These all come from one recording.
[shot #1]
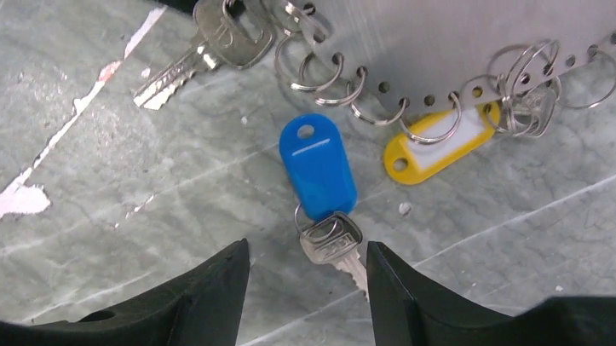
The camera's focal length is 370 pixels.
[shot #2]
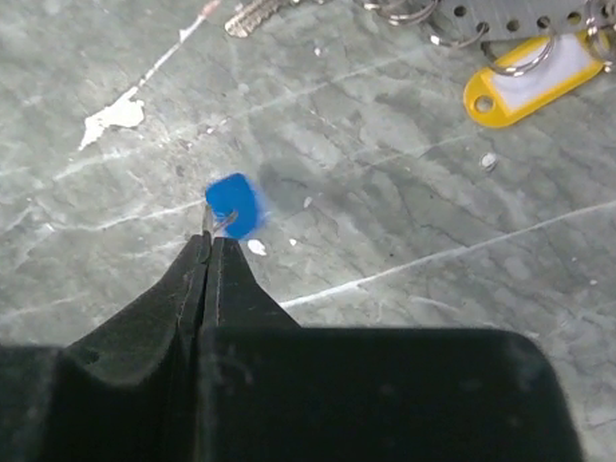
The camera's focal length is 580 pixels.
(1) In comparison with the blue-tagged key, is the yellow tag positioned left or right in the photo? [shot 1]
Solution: right
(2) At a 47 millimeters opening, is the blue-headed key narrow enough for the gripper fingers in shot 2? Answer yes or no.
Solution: yes
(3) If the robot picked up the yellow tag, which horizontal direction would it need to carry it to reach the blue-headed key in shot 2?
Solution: left
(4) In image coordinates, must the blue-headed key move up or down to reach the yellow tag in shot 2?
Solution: up
